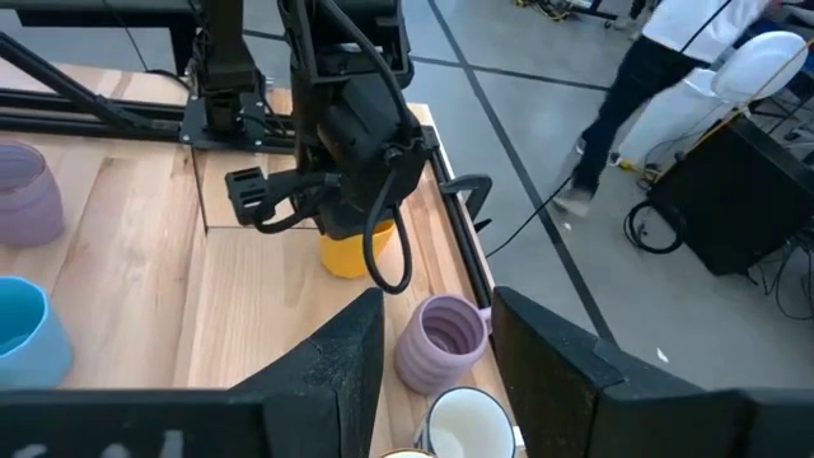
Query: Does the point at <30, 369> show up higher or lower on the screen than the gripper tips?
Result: lower
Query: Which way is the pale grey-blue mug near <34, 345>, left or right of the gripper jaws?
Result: left
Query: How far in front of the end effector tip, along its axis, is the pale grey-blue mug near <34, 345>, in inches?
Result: 8.0
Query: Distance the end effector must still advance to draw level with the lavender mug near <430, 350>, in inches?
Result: 10.6
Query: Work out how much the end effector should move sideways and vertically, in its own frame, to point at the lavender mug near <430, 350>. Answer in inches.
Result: 0.7 to the right, 8.5 down
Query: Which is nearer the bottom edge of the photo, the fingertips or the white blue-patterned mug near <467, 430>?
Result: the white blue-patterned mug near <467, 430>
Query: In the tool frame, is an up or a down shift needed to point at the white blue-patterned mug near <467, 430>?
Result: down
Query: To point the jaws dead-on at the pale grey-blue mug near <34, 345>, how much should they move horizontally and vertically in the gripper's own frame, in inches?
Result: 13.2 to the left, 6.4 down
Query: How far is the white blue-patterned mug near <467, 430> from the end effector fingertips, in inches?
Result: 14.8
